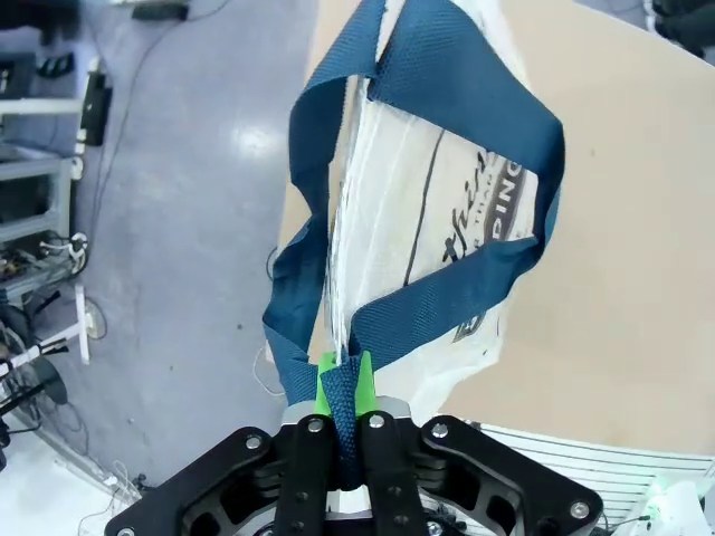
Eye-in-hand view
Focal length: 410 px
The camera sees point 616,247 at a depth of 45 centimetres.
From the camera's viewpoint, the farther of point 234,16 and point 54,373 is point 54,373.
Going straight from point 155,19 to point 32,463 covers 347 centimetres.
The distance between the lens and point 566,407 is 53 centimetres.
